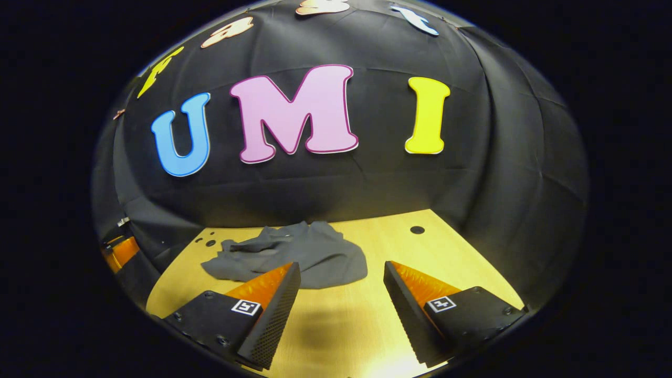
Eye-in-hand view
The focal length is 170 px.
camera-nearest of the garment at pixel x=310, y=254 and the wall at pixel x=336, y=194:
The garment.
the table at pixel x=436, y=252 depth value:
424 mm.
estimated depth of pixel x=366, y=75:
372 mm.
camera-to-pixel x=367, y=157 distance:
505 mm.
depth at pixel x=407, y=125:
462 mm.
